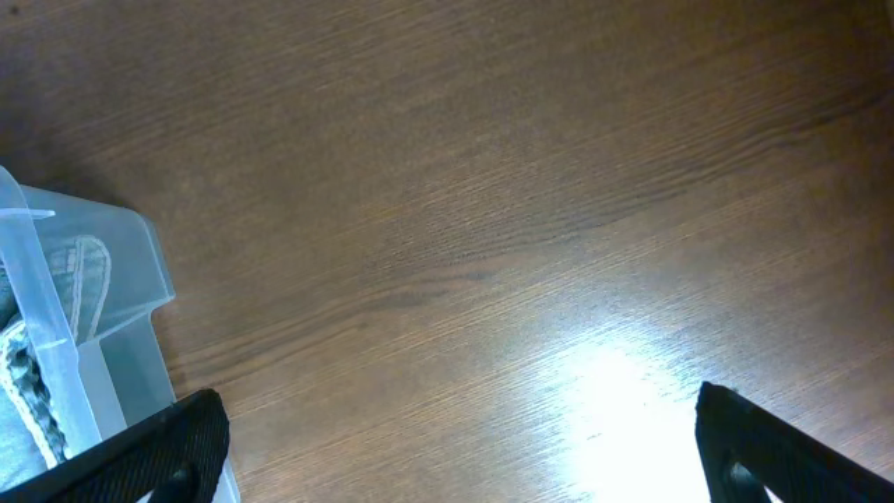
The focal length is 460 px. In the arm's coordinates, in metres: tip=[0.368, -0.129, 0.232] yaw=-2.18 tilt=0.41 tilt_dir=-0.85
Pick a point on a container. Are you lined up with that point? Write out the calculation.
Container: at (104, 375)
Going straight down, the gripper lands at: (410, 286)
Gap right in the picture ≈ -0.146 m
Gap up in the picture ≈ -0.029 m
Picture right, in the arm's axes = (cos(yaw), sin(yaw)) = (cos(-2.18), sin(-2.18)) = (-0.572, -0.820)
Picture up, in the arm's axes = (-sin(yaw), cos(yaw)) = (0.820, -0.572)
Move = gap right * picture right + gap up * picture up = -0.146 * (-0.572, -0.820) + (-0.029) * (0.820, -0.572) = (0.060, 0.136) m
Goal = tip + move = (0.368, -0.129) + (0.060, 0.136) = (0.428, 0.007) m
Distance to move = sqrt(0.060^2 + 0.136^2) = 0.149 m
Lined up (within 0.02 m)? 0.149 >= 0.02, so no
